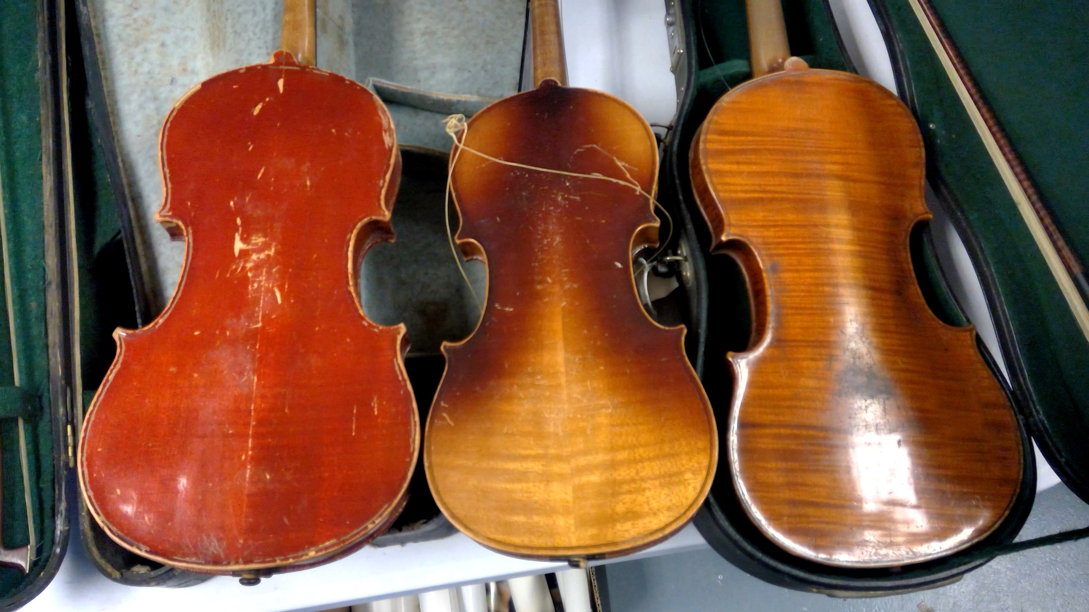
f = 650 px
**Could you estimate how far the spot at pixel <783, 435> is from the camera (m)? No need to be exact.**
0.46 m

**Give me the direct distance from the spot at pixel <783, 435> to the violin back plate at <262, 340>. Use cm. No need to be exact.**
37 cm

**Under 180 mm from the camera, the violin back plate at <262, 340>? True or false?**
False

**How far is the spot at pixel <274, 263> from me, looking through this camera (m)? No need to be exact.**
0.48 m

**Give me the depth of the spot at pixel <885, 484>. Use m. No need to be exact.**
0.46 m

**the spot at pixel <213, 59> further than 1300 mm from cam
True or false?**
False

